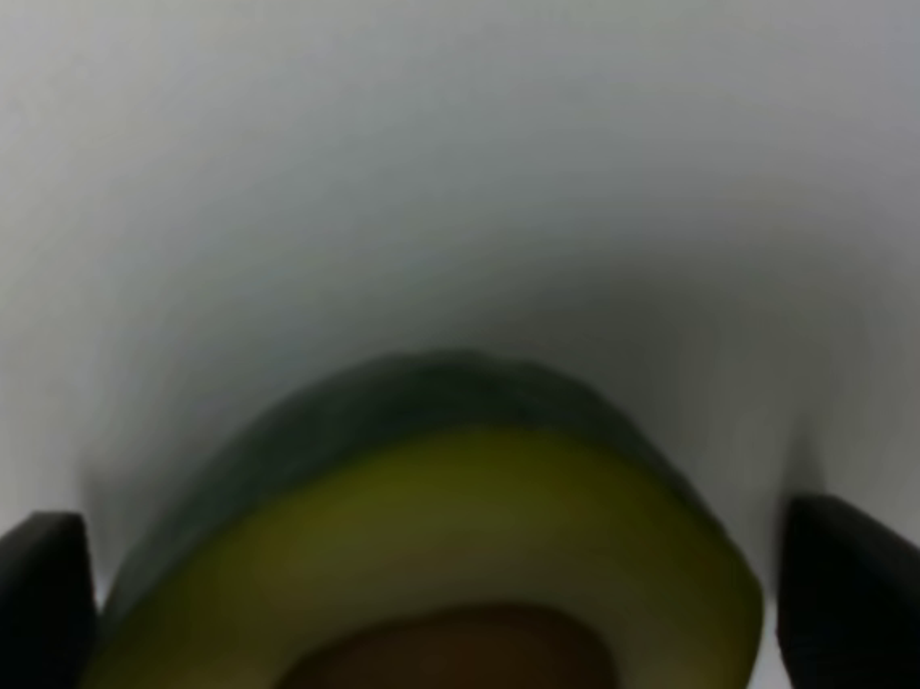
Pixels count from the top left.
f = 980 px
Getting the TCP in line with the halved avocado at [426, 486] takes 0.1 centimeters to the left and 2.3 centimeters up.
